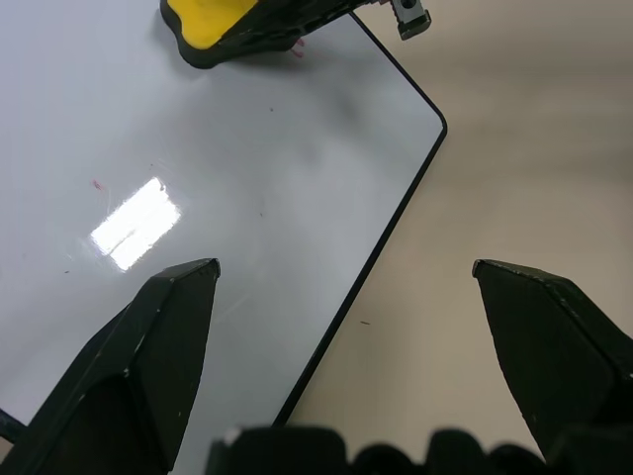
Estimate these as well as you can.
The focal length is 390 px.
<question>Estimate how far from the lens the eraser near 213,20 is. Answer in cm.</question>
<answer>About 17.0 cm.</answer>
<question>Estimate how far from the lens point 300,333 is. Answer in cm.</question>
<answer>About 17.4 cm.</answer>
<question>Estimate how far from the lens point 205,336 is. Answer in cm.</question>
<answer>About 9.3 cm.</answer>
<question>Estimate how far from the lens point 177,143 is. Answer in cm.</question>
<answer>About 16.8 cm.</answer>
